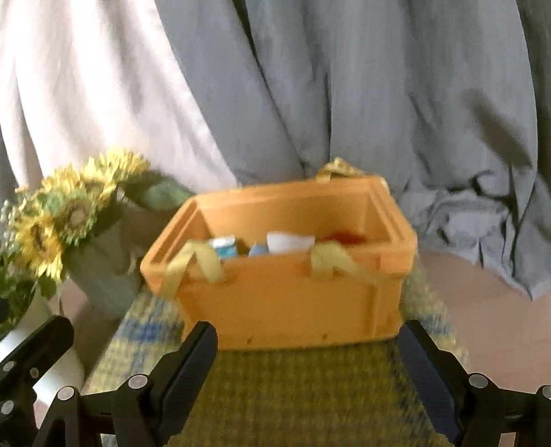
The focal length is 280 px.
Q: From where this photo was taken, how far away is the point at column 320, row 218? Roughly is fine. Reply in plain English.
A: The depth of the point at column 320, row 218 is 420 mm.
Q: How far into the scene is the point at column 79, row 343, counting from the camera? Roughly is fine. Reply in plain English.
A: The estimated depth of the point at column 79, row 343 from the camera is 375 mm.
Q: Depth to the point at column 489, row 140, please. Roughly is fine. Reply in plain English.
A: In camera coordinates, the point at column 489, row 140 has a depth of 319 mm.
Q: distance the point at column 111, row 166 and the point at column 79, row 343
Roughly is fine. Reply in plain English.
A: In the real scene, the point at column 111, row 166 and the point at column 79, row 343 are separated by 310 mm, point to point.
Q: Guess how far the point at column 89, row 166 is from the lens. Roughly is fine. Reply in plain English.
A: From the lens, the point at column 89, row 166 is about 355 mm away.
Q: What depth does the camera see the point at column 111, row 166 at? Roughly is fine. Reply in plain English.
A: Looking through the camera, the point at column 111, row 166 is about 359 mm away.
